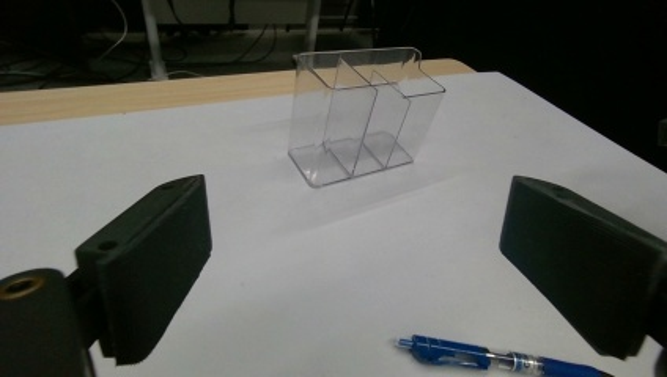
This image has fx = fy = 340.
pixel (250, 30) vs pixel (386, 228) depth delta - 177.1 cm
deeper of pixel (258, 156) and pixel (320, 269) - Pixel (258, 156)
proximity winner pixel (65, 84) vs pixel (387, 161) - Pixel (387, 161)
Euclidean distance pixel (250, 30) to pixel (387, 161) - 203.8 cm
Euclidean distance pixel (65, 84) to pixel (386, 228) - 169.3 cm
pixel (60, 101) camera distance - 37.4 cm
